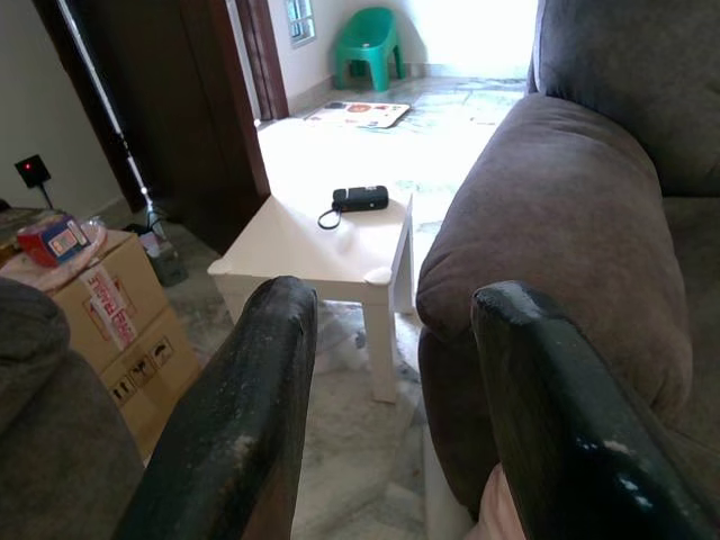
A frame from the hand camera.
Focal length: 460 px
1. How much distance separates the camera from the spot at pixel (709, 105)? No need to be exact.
Roughly 0.70 metres.
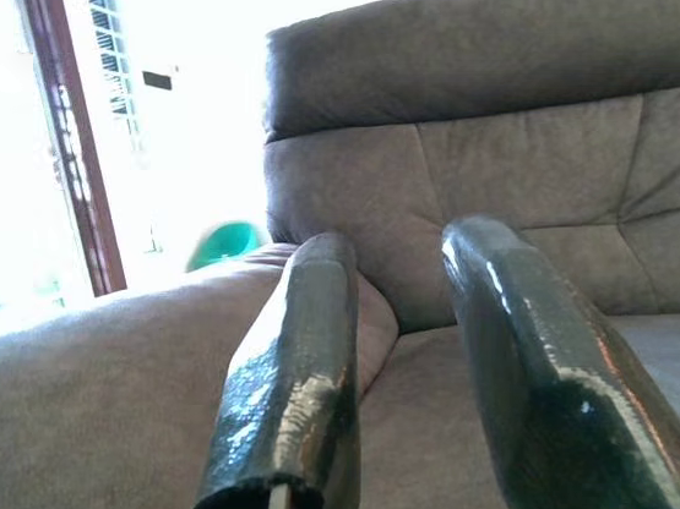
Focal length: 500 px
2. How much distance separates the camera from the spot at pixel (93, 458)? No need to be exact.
Roughly 0.25 metres.
